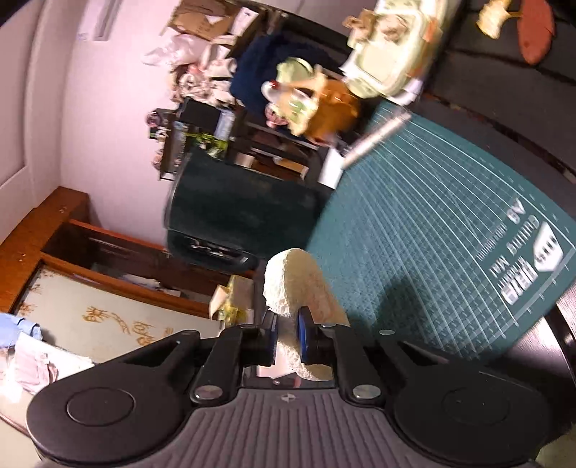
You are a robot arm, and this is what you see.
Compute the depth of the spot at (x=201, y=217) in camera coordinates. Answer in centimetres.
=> Roughly 39.1 cm from the viewpoint.
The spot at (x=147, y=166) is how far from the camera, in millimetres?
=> Somewhere near 2239 mm.
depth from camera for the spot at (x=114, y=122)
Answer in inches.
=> Close to 75.0 in.
